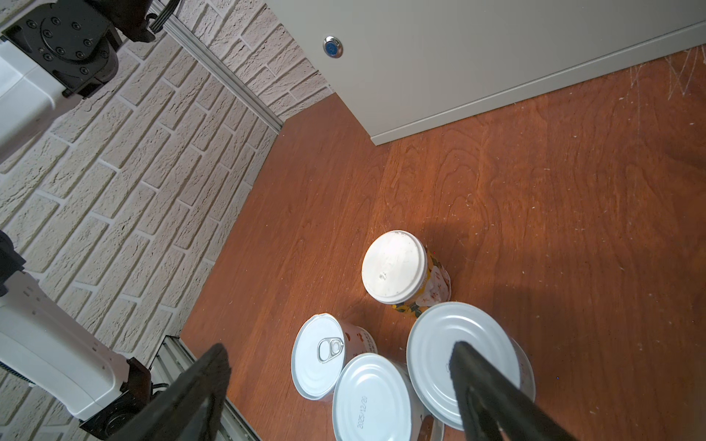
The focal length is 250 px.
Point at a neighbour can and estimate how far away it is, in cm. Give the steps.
Location: (405, 278)
Opposite edges: (381, 302), (429, 251)
Apparent size = sqrt((429 - 381)^2 + (302 - 251)^2) = 70 px
Real size: about 6.0 cm
Depth = focal length * real size / apparent size = 250 * 6.0 / 70 = 21.4 cm
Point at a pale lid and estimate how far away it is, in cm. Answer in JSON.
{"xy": [371, 395], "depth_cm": 20.1}
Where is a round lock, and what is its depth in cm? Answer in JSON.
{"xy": [332, 45], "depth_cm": 31.5}
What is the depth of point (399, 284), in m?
0.22
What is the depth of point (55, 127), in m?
0.55
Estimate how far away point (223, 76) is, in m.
0.81
